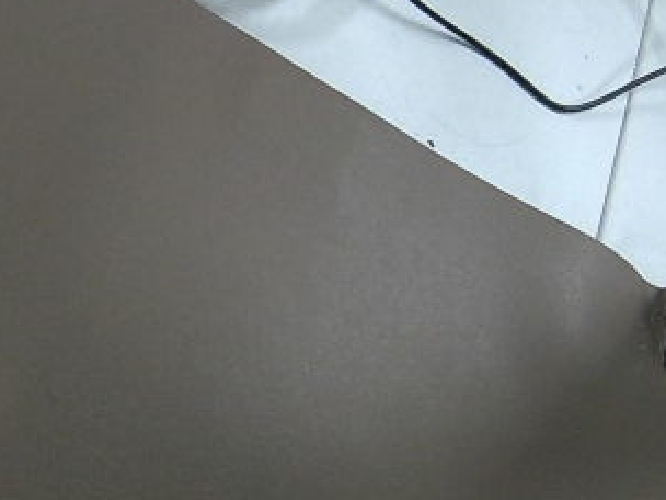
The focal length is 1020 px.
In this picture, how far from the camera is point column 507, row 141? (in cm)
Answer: 51.5 cm
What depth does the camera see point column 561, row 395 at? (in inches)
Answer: 13.2 in
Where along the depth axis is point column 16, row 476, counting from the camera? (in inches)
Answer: 9.8 in
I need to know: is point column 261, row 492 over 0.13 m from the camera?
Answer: Yes
